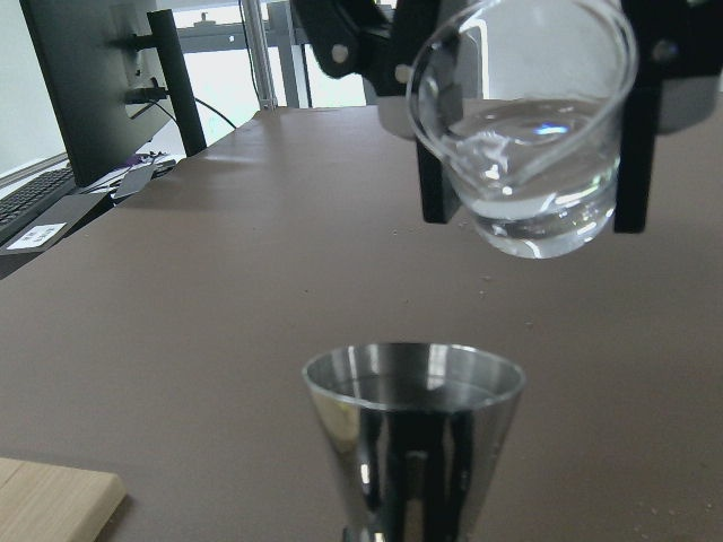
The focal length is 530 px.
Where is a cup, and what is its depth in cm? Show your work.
Location: (521, 84)
Endpoints: (415, 129), (620, 129)
Span in pixels = 620 - 415 = 205 px
Actual span ≈ 4.6 cm
Depth = focal length * actual span / span in pixels = 530 * 4.6 / 205 = 11.9 cm
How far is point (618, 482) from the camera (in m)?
0.28
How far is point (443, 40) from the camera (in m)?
0.12
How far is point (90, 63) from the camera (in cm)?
74.8
